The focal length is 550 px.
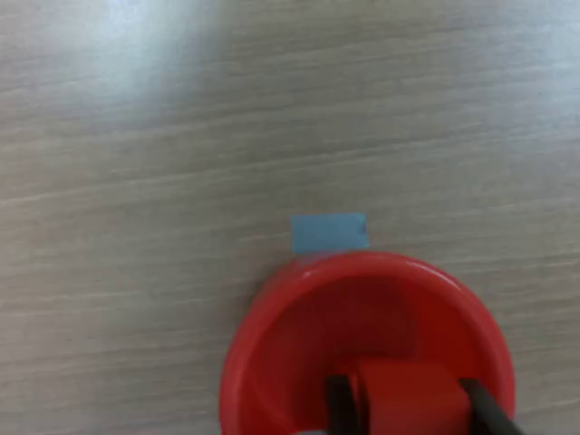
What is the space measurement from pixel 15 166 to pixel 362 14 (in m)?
0.160

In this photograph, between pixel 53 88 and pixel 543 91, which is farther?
pixel 543 91

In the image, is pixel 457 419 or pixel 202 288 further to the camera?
pixel 202 288

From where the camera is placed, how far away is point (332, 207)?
0.808ft

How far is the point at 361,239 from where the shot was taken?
249 millimetres

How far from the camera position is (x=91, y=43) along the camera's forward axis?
0.231 m

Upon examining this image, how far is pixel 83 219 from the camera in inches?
9.31

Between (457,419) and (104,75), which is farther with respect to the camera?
(104,75)

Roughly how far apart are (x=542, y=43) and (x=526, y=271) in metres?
0.103

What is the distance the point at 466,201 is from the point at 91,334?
0.575ft

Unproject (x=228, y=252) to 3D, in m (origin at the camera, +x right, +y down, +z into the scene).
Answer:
(-0.027, 0.015, 0.243)

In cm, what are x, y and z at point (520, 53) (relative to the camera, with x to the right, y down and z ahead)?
(10.3, -7.4, 24.9)

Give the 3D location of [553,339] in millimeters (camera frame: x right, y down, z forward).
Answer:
(123, 56, 261)

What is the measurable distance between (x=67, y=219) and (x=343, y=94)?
0.130 metres

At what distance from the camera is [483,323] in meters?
0.180

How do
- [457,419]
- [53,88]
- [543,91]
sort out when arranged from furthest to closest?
[543,91], [53,88], [457,419]

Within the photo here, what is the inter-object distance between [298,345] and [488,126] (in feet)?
0.426

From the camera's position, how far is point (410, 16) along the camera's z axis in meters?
0.243

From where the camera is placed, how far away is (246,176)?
0.242m

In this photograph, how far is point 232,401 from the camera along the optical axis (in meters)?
0.173

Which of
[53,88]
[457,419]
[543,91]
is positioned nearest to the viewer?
[457,419]

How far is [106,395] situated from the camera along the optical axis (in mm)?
243

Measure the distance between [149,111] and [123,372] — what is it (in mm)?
113
